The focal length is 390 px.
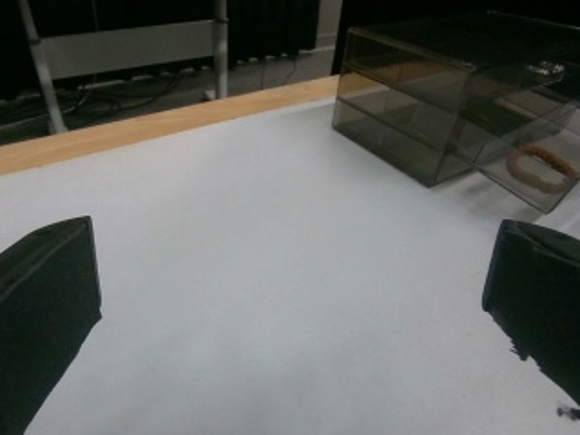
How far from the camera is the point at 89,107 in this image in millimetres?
1778

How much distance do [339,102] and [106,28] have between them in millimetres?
1792

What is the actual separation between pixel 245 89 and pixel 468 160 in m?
1.987

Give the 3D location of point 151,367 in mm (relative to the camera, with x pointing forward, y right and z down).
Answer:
(198, -72, 78)

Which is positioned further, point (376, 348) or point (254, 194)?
point (254, 194)

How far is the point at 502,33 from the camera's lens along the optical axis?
391mm

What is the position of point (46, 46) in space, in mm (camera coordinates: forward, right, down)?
(1365, -898, -632)

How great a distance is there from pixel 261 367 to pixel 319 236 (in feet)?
0.372

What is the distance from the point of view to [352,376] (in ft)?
0.685

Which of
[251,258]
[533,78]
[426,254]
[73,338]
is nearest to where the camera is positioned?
[73,338]

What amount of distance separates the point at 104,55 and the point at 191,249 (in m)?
1.538

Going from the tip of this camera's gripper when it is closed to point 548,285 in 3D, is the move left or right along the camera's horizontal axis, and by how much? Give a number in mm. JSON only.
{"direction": "right", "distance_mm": 49}

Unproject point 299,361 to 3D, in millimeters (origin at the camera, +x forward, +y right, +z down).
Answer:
(211, 5, 77)

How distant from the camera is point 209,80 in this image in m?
2.151

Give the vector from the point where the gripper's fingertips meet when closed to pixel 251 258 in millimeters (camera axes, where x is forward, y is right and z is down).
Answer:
(154, -26, 20)

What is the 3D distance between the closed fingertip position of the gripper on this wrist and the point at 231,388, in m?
0.116

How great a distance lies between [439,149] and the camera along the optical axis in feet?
1.103

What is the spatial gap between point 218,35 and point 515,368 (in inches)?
68.60

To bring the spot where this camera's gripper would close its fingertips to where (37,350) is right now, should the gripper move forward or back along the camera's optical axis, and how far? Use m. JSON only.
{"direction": "back", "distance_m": 0.050}

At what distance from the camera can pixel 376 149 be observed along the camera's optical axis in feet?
1.285

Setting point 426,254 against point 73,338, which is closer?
point 73,338

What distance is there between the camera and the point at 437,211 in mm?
332

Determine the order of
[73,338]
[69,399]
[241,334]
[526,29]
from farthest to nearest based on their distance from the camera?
1. [526,29]
2. [241,334]
3. [69,399]
4. [73,338]

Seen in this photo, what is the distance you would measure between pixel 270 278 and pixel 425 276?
10.3 cm

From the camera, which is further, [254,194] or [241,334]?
[254,194]

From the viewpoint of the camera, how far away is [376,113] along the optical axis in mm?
378

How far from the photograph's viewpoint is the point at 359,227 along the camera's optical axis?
1.002 ft
